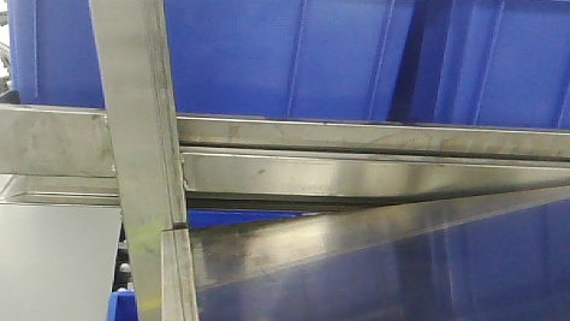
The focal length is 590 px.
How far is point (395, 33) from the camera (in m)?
0.67
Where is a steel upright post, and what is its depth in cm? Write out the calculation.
Location: (142, 132)
Edge pixels: (115, 154), (178, 145)
Size in pixels = √((178 - 115)² + (154 - 145)²) = 64 px
Physical size ≈ 5.9 cm
Depth = focal length · physical size / size in pixels = 590 · 5.9 / 64 = 54.4 cm
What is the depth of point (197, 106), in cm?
67.4
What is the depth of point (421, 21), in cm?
68.1
